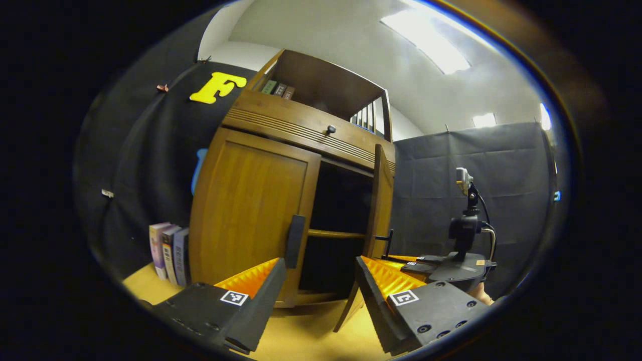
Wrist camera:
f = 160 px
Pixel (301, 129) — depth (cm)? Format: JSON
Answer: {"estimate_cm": 41.2}
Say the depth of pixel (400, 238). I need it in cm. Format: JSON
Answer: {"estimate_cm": 114.9}
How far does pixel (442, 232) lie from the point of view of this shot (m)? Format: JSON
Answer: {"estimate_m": 0.881}
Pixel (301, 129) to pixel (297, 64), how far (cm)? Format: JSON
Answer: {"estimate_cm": 55.6}
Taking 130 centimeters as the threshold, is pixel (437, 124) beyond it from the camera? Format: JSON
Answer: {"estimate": true}
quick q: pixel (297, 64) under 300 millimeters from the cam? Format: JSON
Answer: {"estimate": false}
